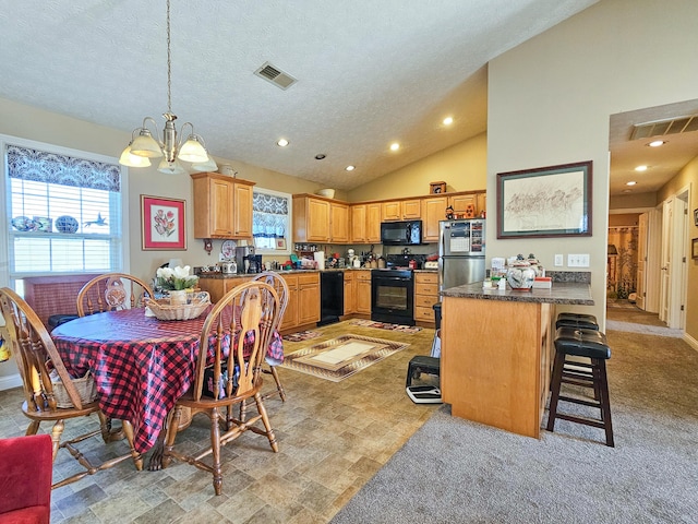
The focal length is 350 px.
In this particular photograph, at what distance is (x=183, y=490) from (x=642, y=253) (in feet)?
30.0

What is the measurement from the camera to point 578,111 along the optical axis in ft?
10.0

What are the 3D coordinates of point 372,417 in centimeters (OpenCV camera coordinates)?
(17, 110, 245)

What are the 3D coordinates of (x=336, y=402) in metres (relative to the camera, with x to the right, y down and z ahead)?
(-0.10, 1.10, 2.71)

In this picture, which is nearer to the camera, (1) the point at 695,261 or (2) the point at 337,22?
(2) the point at 337,22

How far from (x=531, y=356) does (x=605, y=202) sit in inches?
69.4

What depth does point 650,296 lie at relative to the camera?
22.3ft

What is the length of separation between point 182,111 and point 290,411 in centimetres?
310

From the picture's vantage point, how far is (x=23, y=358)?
5.24 feet

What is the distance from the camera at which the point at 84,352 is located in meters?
1.65

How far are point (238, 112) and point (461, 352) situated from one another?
3292 mm

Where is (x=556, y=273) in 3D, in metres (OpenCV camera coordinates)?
(1.92, 0.11, 3.20)

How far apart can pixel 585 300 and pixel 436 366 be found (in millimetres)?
1300

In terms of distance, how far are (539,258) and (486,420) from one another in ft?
5.57

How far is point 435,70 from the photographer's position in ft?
12.0

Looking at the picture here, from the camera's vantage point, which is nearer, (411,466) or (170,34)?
(411,466)

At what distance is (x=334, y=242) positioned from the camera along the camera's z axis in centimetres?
639

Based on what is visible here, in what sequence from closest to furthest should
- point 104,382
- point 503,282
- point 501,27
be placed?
point 104,382 → point 503,282 → point 501,27

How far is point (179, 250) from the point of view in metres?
4.26

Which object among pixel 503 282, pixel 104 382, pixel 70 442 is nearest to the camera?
pixel 104 382

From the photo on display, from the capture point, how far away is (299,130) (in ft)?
14.5

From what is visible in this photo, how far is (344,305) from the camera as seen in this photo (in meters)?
5.96

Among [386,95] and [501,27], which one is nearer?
[501,27]
